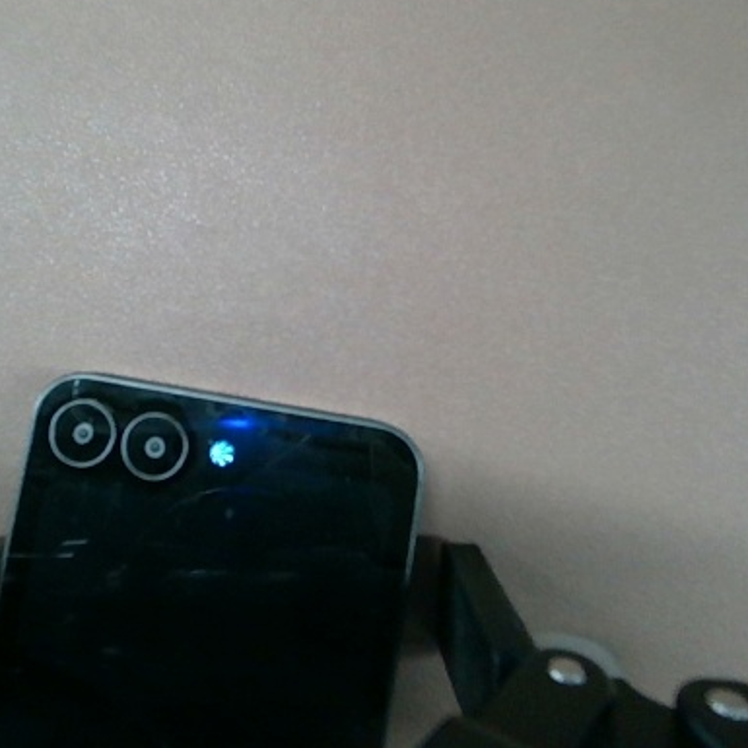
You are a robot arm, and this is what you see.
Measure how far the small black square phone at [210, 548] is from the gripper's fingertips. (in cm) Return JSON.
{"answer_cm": 3.2}

